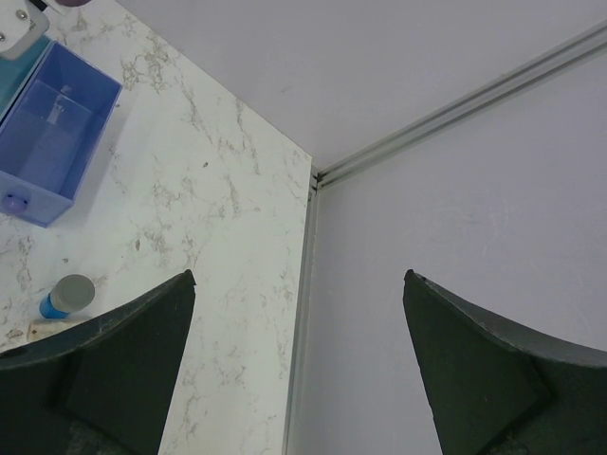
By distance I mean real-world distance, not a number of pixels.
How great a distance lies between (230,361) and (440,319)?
439 mm

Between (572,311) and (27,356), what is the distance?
49.3 cm

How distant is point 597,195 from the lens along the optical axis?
0.437 metres

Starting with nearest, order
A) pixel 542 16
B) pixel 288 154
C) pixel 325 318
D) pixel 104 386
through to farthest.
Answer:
1. pixel 104 386
2. pixel 542 16
3. pixel 325 318
4. pixel 288 154

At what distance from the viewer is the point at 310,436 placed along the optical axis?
572 mm

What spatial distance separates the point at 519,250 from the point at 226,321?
399 millimetres

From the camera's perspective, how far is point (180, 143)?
1.798ft

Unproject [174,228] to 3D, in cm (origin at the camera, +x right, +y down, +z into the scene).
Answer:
(-17.1, 0.1, 49.6)

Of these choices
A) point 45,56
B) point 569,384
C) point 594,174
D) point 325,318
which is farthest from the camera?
point 325,318

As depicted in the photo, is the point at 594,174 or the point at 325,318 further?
the point at 325,318

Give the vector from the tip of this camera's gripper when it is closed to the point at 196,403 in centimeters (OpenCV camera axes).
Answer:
(-12.5, 19.0, 29.5)

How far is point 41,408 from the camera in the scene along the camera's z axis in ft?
0.204

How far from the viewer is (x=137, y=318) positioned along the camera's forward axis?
3.88 inches

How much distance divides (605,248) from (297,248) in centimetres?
43.1

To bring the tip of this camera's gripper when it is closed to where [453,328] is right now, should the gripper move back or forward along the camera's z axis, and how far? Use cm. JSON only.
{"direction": "back", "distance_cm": 5.0}

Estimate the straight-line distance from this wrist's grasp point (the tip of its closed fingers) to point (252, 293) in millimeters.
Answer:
424

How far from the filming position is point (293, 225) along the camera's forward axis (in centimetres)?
67.8

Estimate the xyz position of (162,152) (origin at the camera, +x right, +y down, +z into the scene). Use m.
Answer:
(-0.196, -0.107, 0.521)

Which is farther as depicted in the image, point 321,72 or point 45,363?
point 321,72

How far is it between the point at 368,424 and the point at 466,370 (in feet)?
1.624

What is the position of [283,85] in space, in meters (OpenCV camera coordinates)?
(-0.033, -0.249, 0.645)

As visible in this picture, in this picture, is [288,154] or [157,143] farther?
[288,154]

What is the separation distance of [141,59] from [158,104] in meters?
0.074

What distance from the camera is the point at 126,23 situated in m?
0.544

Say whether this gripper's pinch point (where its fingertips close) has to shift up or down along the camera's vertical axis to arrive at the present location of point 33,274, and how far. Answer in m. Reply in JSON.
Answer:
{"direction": "down", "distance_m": 0.025}

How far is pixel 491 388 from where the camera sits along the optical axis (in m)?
0.079

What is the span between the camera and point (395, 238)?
62.9 centimetres
